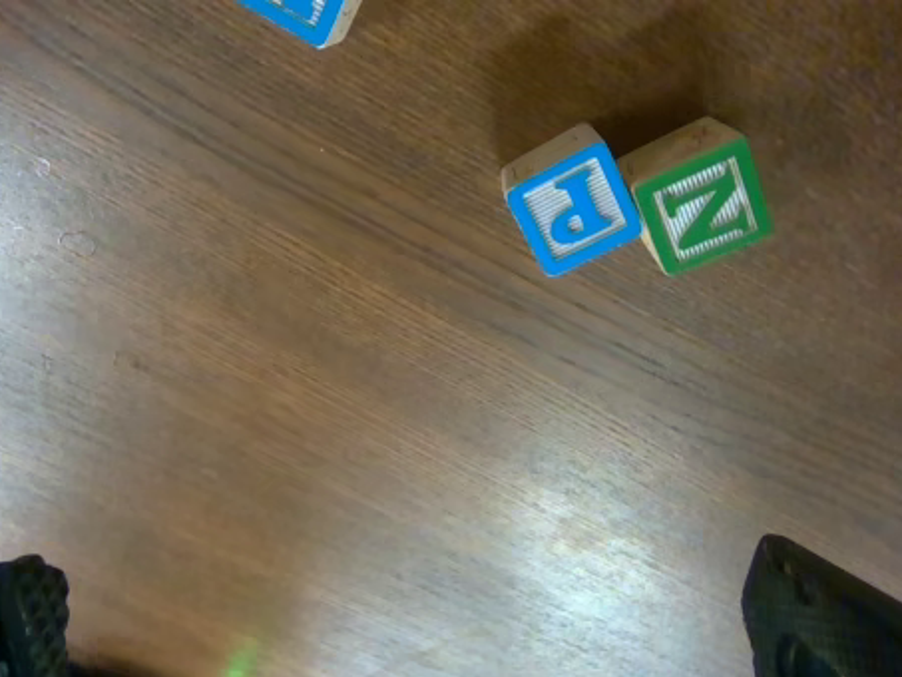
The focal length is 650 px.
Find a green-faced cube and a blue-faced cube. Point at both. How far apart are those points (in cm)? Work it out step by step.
Green-faced cube: at (691, 178), depth ≈ 17.3 cm
Blue-faced cube: at (568, 198), depth ≈ 18.0 cm
Gap across the image ≈ 3.2 cm
Depth gap = 18.0 - 17.3 = 0.7 cm
Straight-line distance = sqrt(gap across the image^2 + depth gap^2) = sqrt(3.2^2 + 0.7^2) = 3.3 cm
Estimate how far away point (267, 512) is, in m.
0.296
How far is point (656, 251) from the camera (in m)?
0.186
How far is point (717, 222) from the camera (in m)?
0.177
